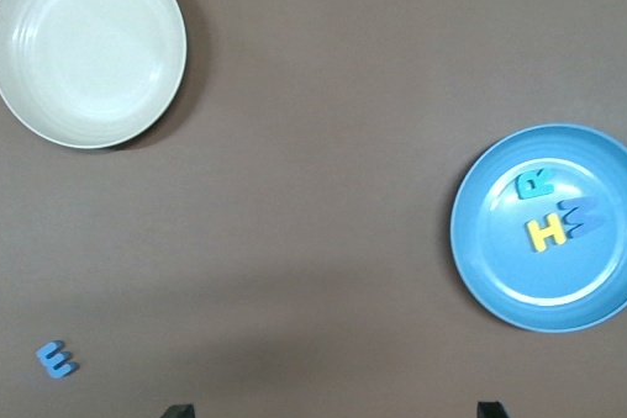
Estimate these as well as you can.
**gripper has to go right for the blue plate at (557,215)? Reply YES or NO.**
YES

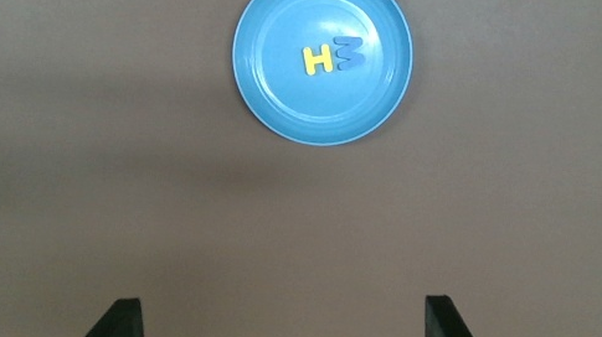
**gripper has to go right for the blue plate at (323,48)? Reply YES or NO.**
YES

